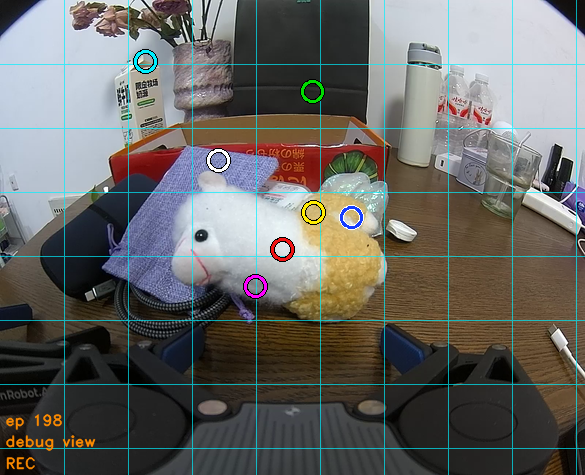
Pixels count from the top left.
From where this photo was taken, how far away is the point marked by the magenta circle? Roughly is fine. Roughly 13 centimeters
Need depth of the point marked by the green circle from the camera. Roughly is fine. Roughly 41 centimeters
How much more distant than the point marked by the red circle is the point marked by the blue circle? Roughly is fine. Roughly 3 centimeters
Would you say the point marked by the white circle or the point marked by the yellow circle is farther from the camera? The point marked by the white circle
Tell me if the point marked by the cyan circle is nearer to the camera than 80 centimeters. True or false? True
